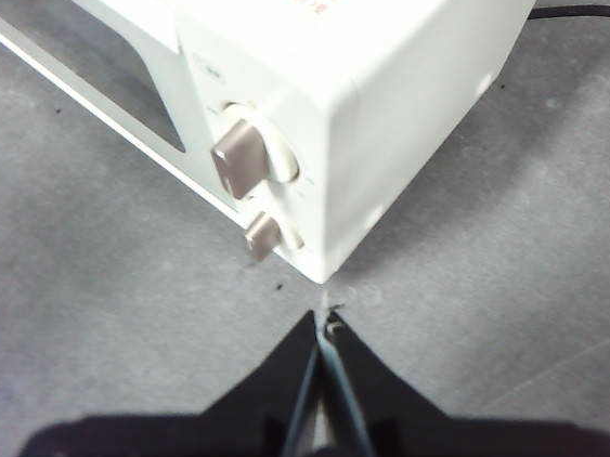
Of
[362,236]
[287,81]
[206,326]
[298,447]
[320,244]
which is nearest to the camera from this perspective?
[298,447]

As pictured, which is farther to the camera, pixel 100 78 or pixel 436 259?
pixel 100 78

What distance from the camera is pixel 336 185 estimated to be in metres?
0.18

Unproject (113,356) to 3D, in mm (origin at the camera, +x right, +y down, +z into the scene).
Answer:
(-117, 78, 304)

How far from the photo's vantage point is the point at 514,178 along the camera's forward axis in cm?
35.0

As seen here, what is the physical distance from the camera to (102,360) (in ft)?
0.99

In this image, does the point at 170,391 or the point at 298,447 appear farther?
the point at 170,391

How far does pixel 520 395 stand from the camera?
0.958ft

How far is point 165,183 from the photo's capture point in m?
0.35

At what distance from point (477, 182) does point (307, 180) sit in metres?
0.21

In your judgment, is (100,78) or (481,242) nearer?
(481,242)

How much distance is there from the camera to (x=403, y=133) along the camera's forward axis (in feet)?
0.70

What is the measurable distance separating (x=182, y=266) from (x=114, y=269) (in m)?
0.04

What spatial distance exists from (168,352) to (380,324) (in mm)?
133

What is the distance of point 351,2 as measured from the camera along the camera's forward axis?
0.14 m

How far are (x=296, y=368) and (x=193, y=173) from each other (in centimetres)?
21.9

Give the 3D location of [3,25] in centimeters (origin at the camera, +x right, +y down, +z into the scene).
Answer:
(-20.3, -13.7, 33.7)

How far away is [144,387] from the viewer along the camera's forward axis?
0.974 feet

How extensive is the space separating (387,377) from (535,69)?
37.5cm

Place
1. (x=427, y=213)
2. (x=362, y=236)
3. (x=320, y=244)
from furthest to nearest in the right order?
(x=427, y=213)
(x=362, y=236)
(x=320, y=244)

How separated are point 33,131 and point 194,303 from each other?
0.18m

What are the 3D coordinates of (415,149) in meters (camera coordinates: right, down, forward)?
(0.060, -0.043, 0.263)

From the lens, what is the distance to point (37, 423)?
11.40 inches
